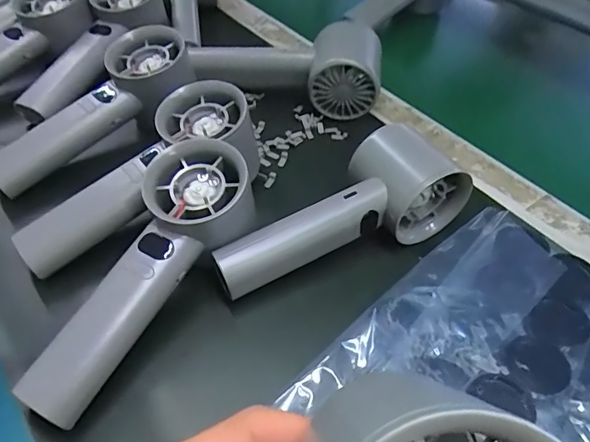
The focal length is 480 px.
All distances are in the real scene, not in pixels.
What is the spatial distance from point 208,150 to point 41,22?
0.22 metres

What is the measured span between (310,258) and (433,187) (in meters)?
0.09

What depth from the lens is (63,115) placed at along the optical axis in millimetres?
337

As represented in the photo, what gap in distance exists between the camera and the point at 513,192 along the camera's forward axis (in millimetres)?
349

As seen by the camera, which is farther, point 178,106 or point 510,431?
point 178,106

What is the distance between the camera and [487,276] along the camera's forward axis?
0.905ft

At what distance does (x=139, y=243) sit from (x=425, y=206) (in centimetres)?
17.5

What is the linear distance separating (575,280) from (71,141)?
332mm

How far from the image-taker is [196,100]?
12.48 inches

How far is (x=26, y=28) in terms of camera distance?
1.287 ft

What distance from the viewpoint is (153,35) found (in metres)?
0.36

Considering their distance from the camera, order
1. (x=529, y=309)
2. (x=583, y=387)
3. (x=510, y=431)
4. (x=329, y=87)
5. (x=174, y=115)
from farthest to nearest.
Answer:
(x=329, y=87), (x=174, y=115), (x=529, y=309), (x=583, y=387), (x=510, y=431)

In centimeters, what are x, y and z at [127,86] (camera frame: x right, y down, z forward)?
(-11.8, -9.5, 33.9)

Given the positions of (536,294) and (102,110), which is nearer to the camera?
(536,294)

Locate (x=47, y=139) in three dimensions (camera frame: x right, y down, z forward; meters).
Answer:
(-0.171, -0.057, 0.333)

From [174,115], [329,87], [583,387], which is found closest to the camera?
[583,387]

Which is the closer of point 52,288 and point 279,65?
point 52,288

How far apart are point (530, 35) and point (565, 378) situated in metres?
1.24

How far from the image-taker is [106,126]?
33.8cm

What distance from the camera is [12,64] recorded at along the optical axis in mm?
402

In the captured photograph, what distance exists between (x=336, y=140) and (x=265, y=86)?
8.4 centimetres

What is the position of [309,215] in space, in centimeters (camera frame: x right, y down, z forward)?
(0.9, -0.3, 28.1)

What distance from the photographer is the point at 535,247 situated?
0.29m
